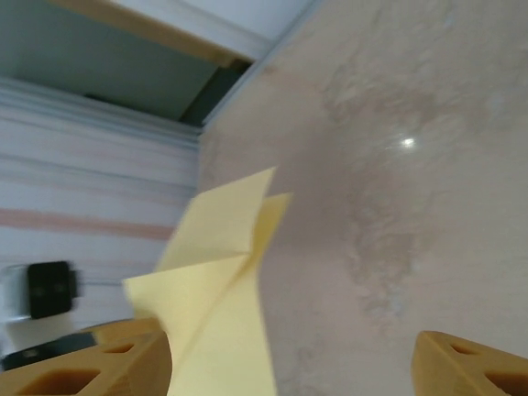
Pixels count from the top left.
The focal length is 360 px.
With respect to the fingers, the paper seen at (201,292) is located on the left.
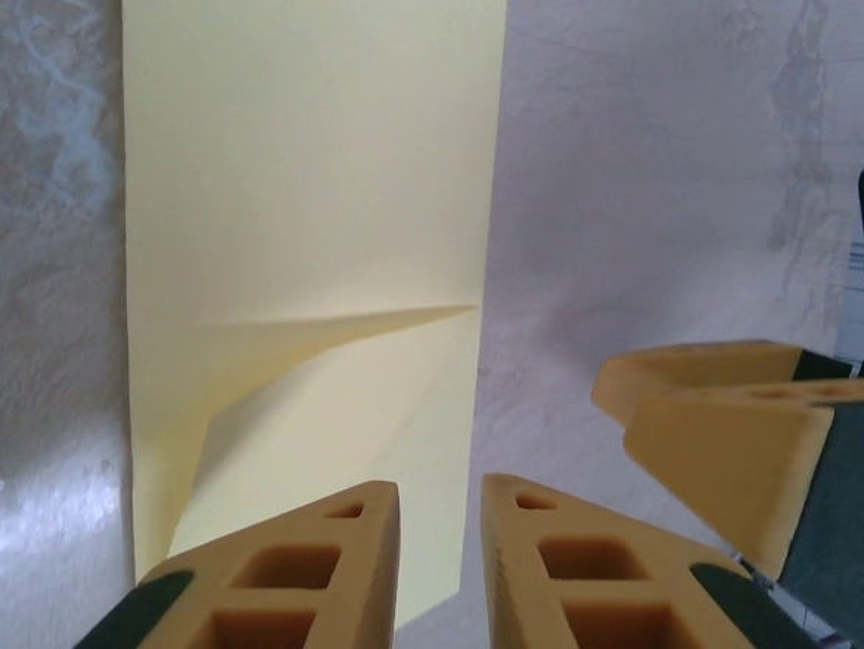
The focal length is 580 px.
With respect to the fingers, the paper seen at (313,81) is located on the left.
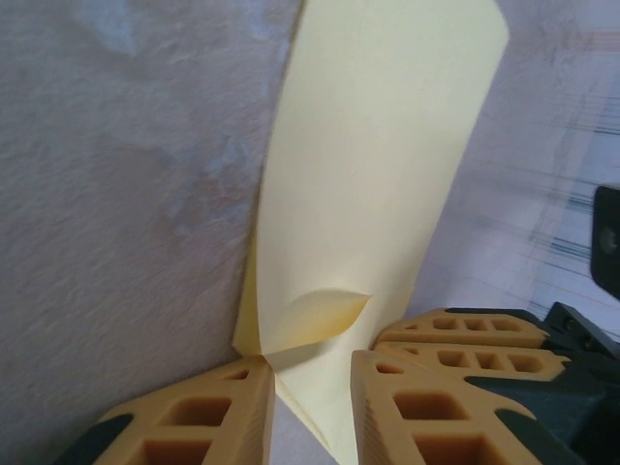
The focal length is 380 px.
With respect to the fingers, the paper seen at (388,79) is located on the right.
